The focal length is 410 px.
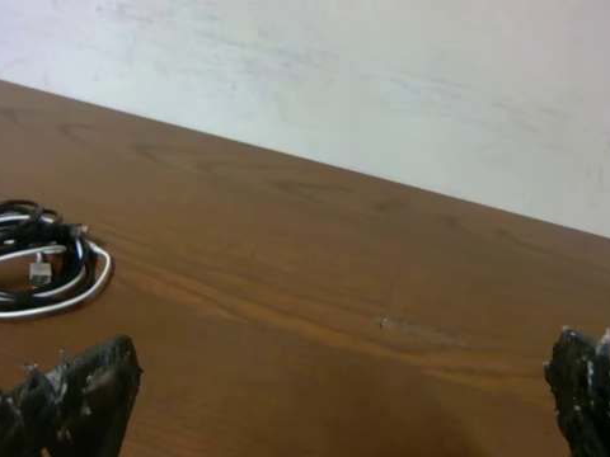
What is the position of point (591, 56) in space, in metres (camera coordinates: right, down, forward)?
(0.352, -0.212, 0.476)

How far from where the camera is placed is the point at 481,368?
1.075 ft

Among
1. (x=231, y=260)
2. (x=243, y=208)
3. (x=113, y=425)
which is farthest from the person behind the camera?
(x=243, y=208)

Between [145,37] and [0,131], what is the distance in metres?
0.23

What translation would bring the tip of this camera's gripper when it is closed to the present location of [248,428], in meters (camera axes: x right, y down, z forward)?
(-0.042, 0.091, 0.166)

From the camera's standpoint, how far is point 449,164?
583mm

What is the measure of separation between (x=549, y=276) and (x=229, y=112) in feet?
1.61

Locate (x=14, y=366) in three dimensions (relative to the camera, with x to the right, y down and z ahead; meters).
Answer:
(-0.184, 0.088, 0.275)

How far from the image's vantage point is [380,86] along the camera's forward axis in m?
0.56

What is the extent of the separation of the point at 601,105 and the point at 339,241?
386mm

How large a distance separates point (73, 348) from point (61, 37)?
1.779ft

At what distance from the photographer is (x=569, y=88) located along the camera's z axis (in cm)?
49.8

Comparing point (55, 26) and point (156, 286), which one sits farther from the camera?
point (55, 26)

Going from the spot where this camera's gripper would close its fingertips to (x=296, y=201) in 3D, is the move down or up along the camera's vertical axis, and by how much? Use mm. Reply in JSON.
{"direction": "up", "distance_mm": 68}

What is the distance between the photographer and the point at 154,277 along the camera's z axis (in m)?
0.36

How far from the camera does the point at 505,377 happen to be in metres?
0.32

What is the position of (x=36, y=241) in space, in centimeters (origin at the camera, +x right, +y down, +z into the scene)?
(-21.2, 1.1, 34.2)

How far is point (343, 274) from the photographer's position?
406mm

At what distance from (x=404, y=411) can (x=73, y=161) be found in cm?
46.4

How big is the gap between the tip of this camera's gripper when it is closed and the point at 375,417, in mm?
211

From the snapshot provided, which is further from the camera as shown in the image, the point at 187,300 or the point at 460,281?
the point at 460,281

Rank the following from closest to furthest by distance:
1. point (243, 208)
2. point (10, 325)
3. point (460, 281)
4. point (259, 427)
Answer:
point (259, 427) < point (10, 325) < point (460, 281) < point (243, 208)

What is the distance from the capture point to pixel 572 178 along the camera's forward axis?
55.0cm

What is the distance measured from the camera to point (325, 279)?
39.4 cm

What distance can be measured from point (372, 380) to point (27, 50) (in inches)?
27.95

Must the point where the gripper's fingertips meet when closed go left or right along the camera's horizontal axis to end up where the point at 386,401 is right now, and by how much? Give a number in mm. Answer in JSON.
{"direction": "right", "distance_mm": 52}

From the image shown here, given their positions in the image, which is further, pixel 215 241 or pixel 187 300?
pixel 215 241
